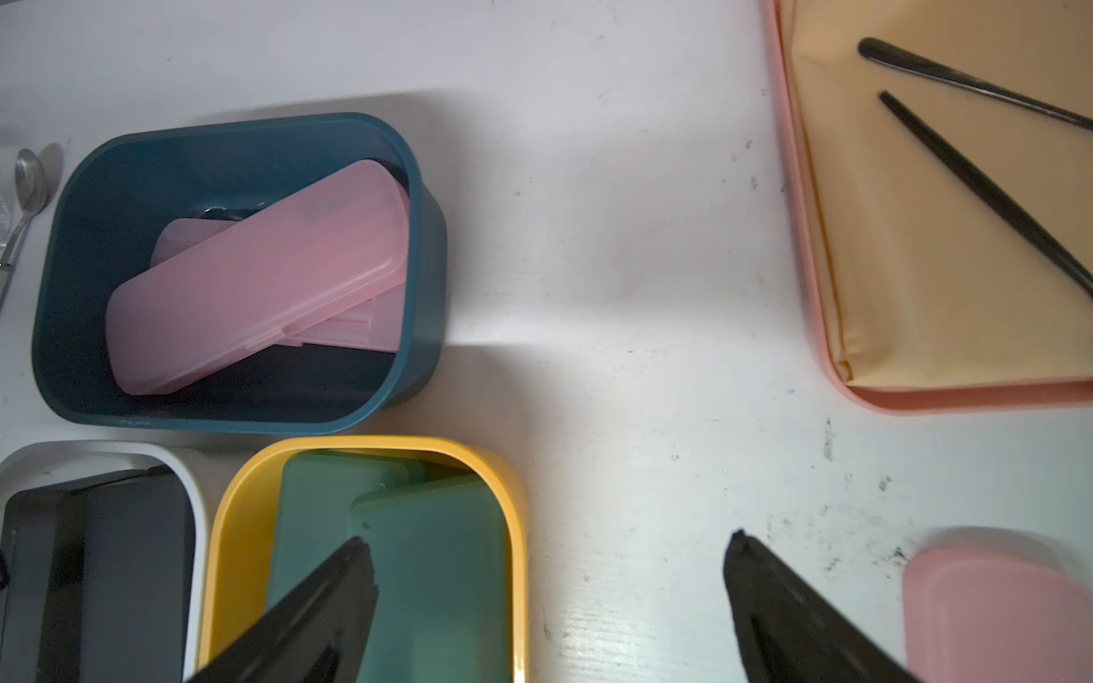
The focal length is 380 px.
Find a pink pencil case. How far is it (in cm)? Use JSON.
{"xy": [202, 309], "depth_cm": 24.3}
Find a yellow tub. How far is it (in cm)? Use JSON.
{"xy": [241, 544], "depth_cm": 20.0}
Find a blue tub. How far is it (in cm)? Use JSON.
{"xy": [150, 179], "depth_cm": 25.8}
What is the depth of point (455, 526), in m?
0.172
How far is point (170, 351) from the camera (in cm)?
24.3
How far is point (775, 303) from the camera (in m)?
0.229
